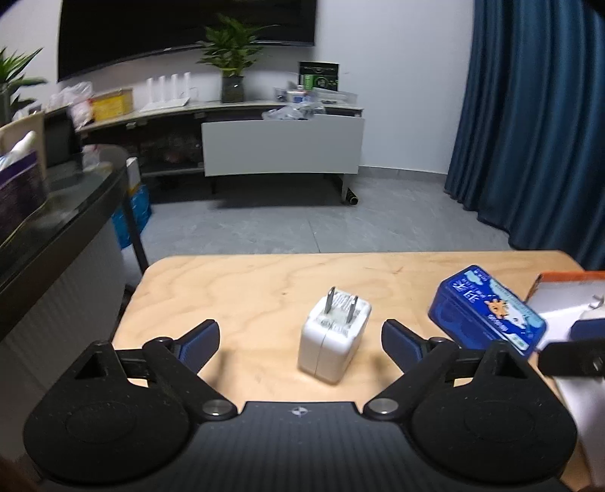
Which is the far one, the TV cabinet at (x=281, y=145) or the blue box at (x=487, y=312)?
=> The TV cabinet
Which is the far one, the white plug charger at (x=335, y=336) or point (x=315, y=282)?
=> Point (x=315, y=282)
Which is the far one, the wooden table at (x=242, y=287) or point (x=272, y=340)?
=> The wooden table at (x=242, y=287)
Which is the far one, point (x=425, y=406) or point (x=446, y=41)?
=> Point (x=446, y=41)
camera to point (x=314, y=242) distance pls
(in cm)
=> 102.4 centimeters
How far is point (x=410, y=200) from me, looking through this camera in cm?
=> 142.8 centimeters
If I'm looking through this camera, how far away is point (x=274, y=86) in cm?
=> 125.8 centimeters
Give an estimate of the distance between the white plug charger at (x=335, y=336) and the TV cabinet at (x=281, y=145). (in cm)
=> 97.8 centimeters
